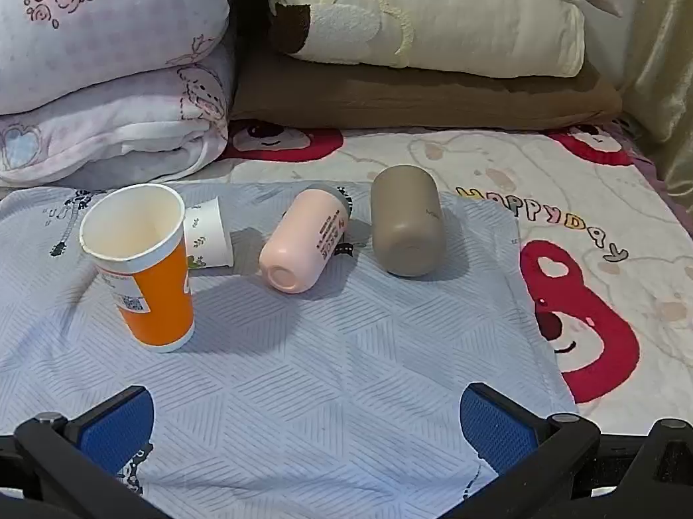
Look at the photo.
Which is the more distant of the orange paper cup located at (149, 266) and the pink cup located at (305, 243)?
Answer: The pink cup.
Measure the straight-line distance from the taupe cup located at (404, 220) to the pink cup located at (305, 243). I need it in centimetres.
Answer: 9.9 cm.
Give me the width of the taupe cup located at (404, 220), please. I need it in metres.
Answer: 0.074 m.
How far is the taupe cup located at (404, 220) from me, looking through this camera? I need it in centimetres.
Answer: 46.9 cm.
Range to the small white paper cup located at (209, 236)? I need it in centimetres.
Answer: 46.8 cm.
